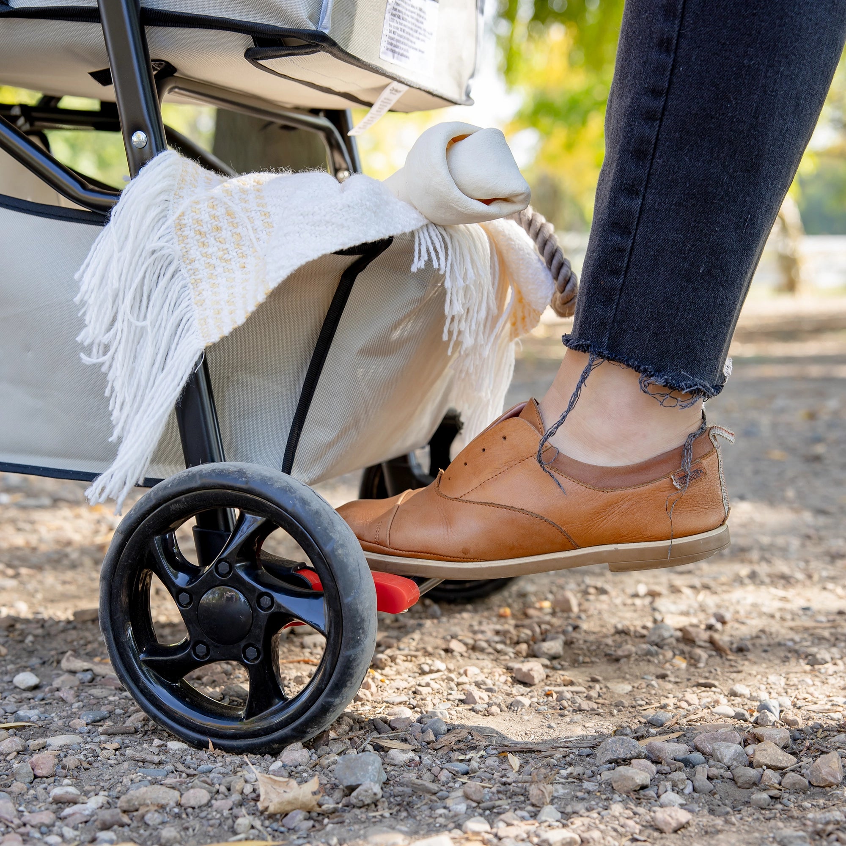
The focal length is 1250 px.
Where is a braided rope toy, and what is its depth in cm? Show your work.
Pixel: (551, 259)
Edges: (528, 205), (573, 311)
Apparent size = √((573 - 528)² + (311 - 205)²) = 115 px
Real size ≈ 8.4 cm
Distance = focal length · real size / apparent size = 1250 · 8.4 / 115 = 91.3 cm
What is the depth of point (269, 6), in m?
0.799
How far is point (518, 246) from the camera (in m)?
0.900
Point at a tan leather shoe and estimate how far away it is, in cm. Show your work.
Pixel: (541, 514)
Edges: (348, 521), (727, 497)
Apparent size = √((727 - 348)² + (521 - 497)²) = 380 px
Real size ≈ 25.3 cm
Distance = focal length · real size / apparent size = 1250 · 25.3 / 380 = 83.2 cm
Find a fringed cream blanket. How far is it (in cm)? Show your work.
Pixel: (270, 235)
Edges: (83, 316), (517, 225)
Apparent size = √((517 - 83)² + (316 - 225)²) = 443 px
Real size ≈ 28.1 cm
Distance = focal length · real size / apparent size = 1250 · 28.1 / 443 = 79.3 cm
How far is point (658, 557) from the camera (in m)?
0.830
